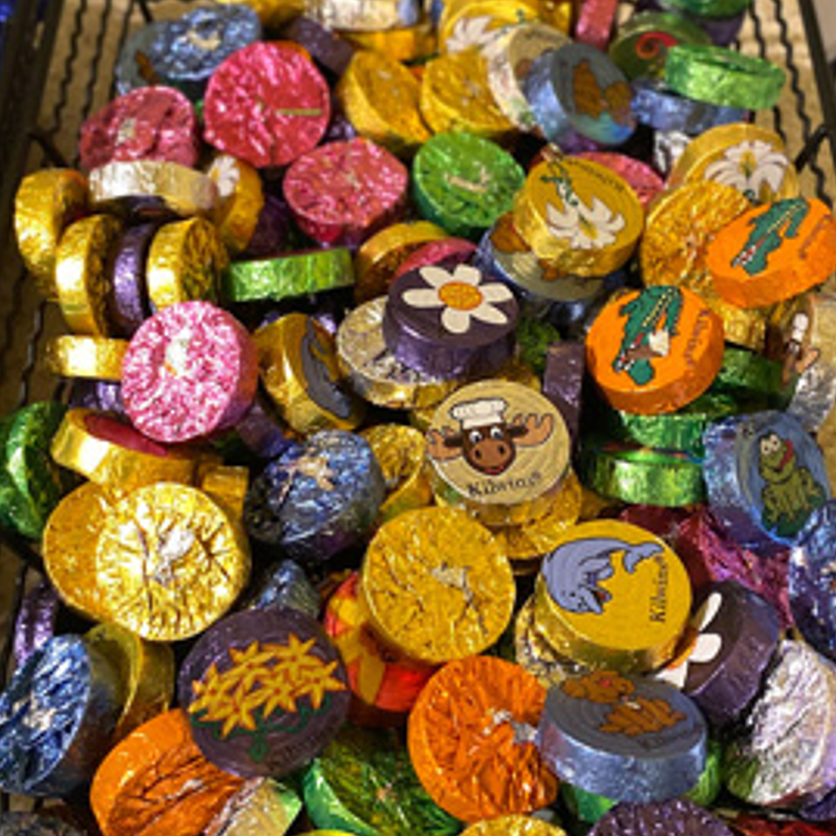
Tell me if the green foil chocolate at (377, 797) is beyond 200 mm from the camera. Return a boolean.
true
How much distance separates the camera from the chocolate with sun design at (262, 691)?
around 39.7 cm
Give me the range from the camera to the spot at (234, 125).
around 50.1 cm
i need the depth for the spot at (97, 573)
around 42.3 cm
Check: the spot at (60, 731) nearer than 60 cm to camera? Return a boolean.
true
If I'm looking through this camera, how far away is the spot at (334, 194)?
around 49.2 cm
